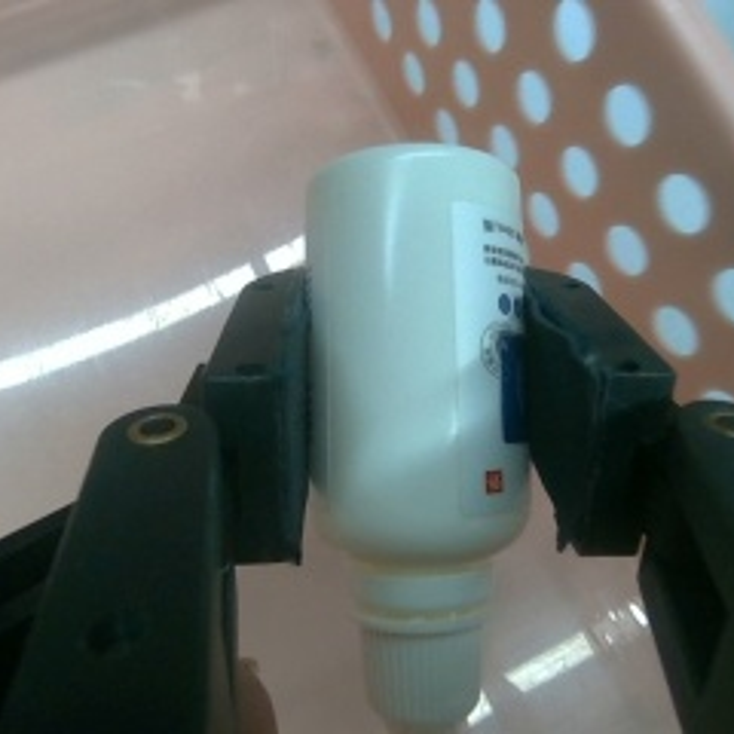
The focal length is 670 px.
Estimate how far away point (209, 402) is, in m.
0.079
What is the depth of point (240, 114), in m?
0.161
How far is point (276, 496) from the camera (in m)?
0.082
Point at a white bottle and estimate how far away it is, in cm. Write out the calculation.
Pixel: (417, 255)
Endpoints: (316, 437), (521, 437)
Size in the image = 521 − 316 = 205 px
True size ≈ 2.9 cm
Depth = focal length × true size / size in the image = 670 × 2.9 / 205 = 9.5 cm
